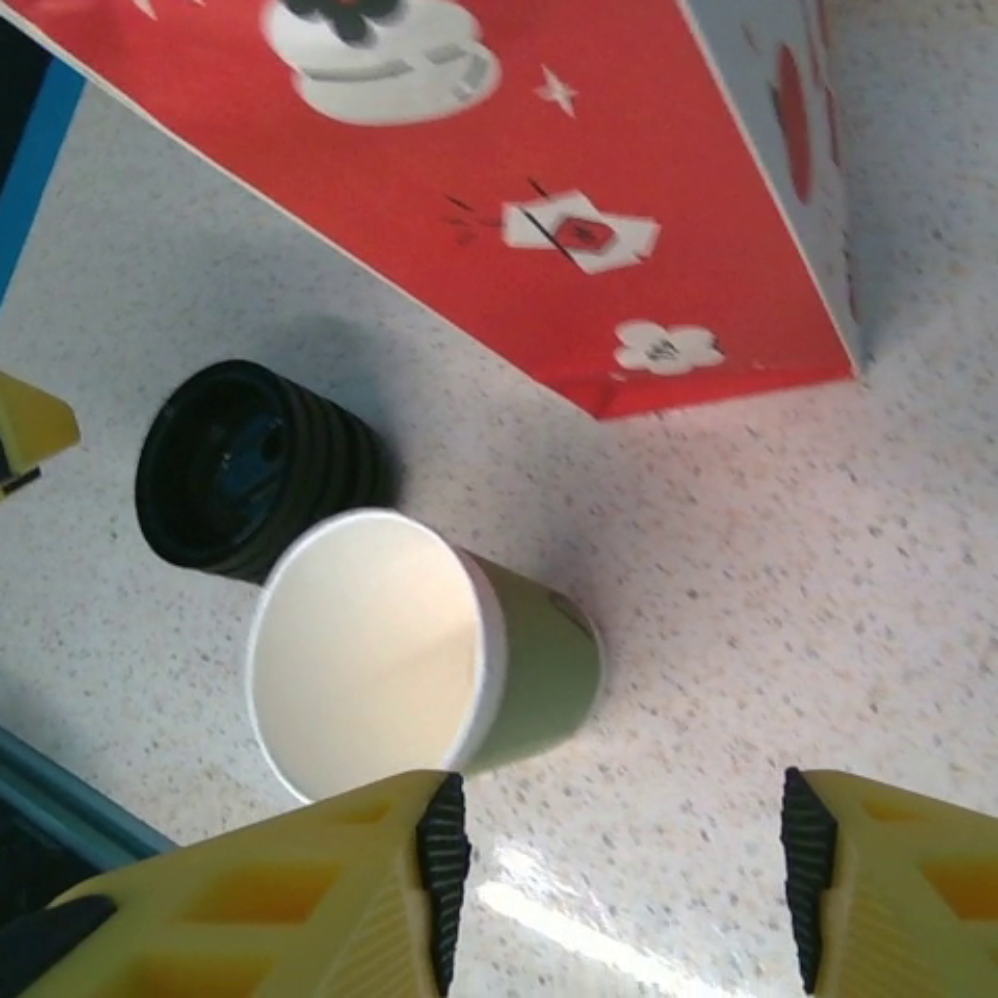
Which side of the cup, left or right as the camera sees it, would you poke so that it slides farther from the ribbed lid?
(1) right
(2) left
(2) left
Sweeping right in the camera image, does the gripper travel away from or toward the cup?
(1) toward
(2) away from
(2) away from
If the two vertical halves of the frame changed places, would the ribbed lid be found to the left of the centre line?
(1) yes
(2) no
(2) no
Sorting by position in the frame with the lowest in the image listed first, which of the cup or the ribbed lid comes first?
(1) the ribbed lid
(2) the cup
(2) the cup
